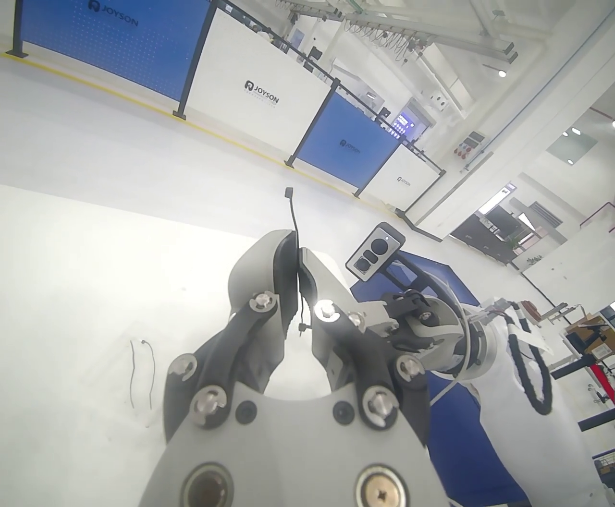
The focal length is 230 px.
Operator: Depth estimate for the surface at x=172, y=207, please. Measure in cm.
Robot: 161.1 centimetres.
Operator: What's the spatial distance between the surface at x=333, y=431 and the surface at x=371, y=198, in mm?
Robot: roughly 4762 millimetres
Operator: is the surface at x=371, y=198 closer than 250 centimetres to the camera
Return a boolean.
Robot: false
